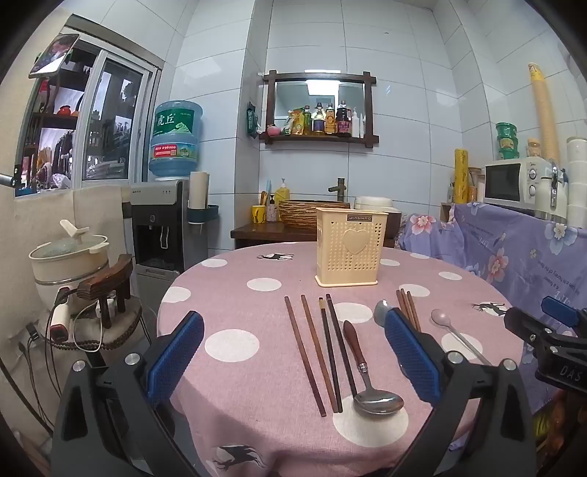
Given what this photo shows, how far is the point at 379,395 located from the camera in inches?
6.22

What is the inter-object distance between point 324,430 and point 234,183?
43.64 inches

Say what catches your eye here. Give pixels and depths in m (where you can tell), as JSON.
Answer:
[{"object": "pale pink spoon", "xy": [455, 332], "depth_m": 0.262}, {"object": "water dispenser", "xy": [161, 228]}, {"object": "cream perforated utensil holder", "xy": [350, 247], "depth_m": 0.432}, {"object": "wooden-handled metal spoon", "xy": [378, 401], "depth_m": 0.151}, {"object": "pink polka-dot tablecloth", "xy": [234, 345], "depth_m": 0.258}, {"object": "pot", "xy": [69, 264]}]

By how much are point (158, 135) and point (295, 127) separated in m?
0.816

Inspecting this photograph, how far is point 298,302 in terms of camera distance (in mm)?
384

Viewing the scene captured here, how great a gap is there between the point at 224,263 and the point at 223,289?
0.551ft

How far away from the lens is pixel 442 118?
3.830 feet

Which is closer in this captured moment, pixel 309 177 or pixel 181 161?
pixel 181 161

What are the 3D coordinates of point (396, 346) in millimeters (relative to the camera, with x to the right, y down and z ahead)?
(47, 46, 90)

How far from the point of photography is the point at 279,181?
144.6 centimetres

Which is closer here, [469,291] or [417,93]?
[469,291]

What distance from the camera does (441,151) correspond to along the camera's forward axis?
123.2cm

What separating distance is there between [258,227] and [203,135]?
60.1 centimetres

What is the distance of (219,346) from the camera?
25.1cm

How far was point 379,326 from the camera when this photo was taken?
30.5 cm

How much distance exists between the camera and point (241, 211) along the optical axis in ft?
3.965

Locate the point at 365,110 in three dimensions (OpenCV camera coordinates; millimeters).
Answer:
(467, -889, 1233)
